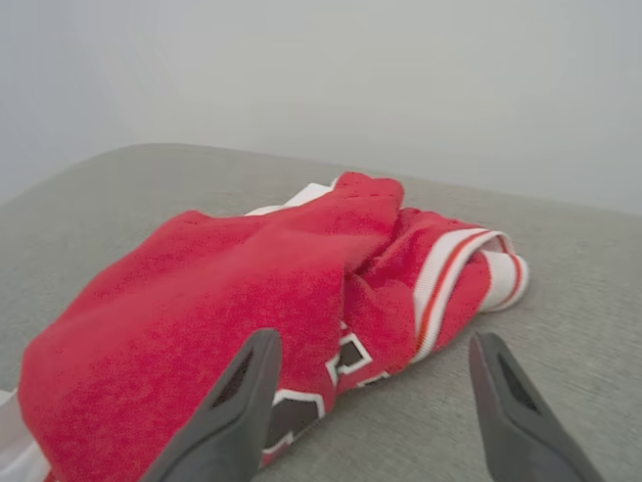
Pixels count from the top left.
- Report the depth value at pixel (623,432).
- 15 centimeters
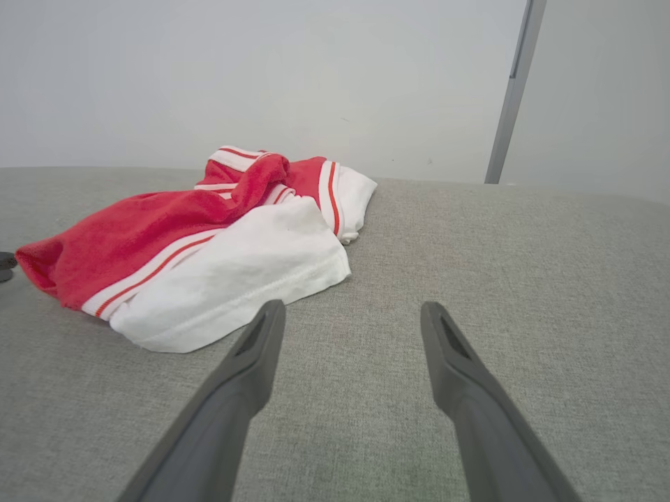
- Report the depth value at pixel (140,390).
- 18 centimeters
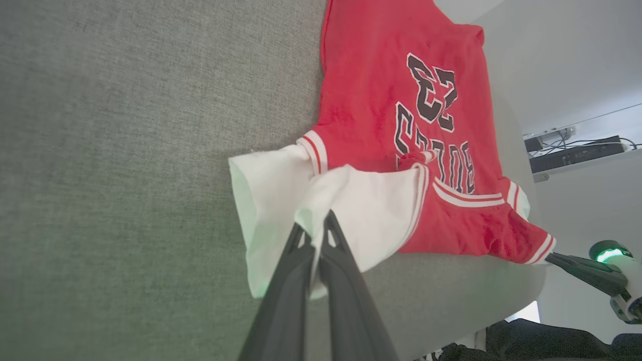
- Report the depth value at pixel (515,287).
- 36 centimeters
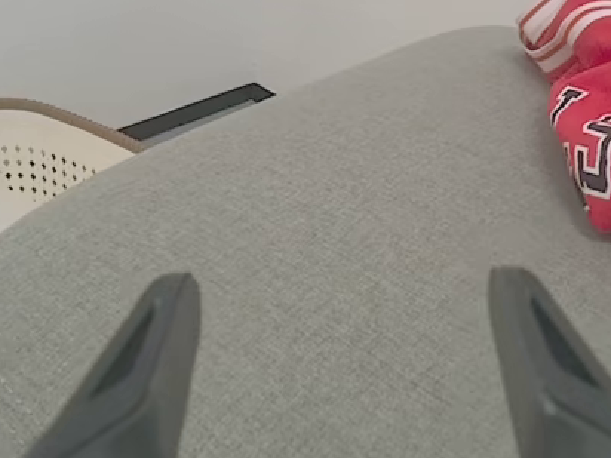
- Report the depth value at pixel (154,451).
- 8 centimeters
